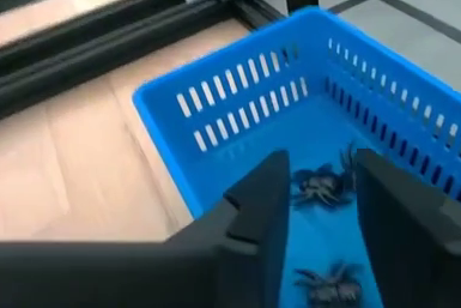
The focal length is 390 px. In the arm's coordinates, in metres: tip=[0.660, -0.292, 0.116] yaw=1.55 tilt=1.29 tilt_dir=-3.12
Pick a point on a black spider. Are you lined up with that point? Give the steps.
Black spider: at (334, 291)
Going straight down, the gripper lands at: (341, 301)
Error right in the image ≈ -0.003 m
Error up in the image ≈ 0.005 m
Image right, in the arm's axes = (cos(yaw), sin(yaw)) = (cos(1.55), sin(1.55)) = (0.021, 1.000)
Image up, in the arm's axes = (-sin(yaw), cos(yaw)) = (-1.000, 0.021)
Move = error right × image right + error up × image up = -0.003 × (0.021, 1.000) + 0.005 × (-1.000, 0.021) = (-0.005, -0.003) m
Goal = tip + move = (0.660, -0.292) + (-0.005, -0.003) = (0.655, -0.295) m
Length of the move = √((-0.005)² + (-0.003)²) = 0.006 m
Lined up (within 0.02 m)? 0.006 < 0.02, so yes
